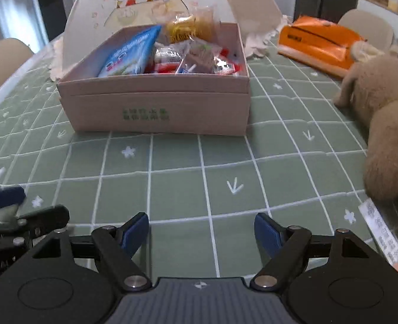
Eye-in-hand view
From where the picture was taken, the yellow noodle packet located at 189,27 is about 268 millimeters away.
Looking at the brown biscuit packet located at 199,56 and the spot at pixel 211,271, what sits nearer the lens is the spot at pixel 211,271.
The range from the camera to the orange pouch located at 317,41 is 300 millimeters.
